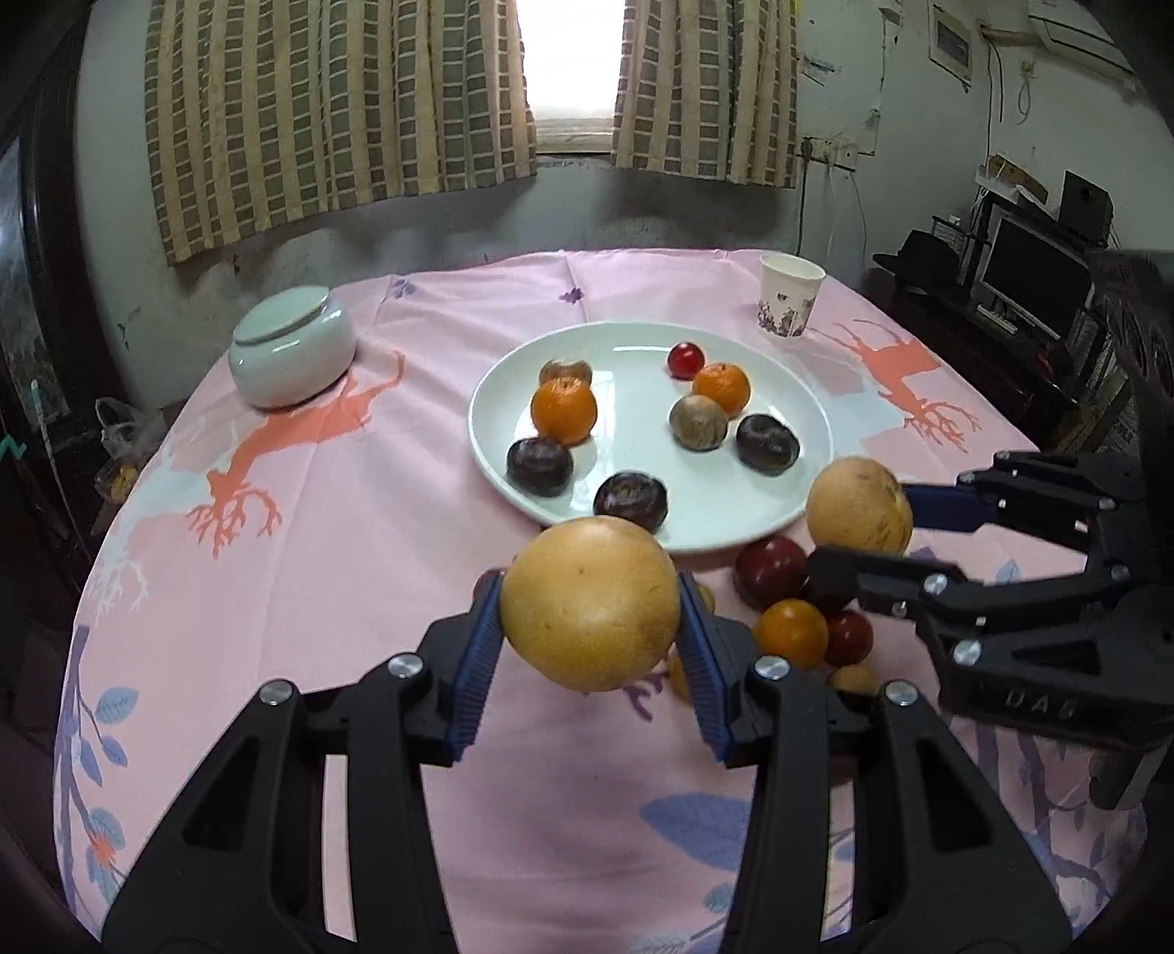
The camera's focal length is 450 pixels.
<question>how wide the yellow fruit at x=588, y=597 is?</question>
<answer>That'd be about 42 mm.</answer>
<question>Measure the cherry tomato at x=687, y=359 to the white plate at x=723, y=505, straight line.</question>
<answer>144 mm or so.</answer>
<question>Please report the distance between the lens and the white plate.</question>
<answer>Roughly 272 mm from the viewpoint.</answer>
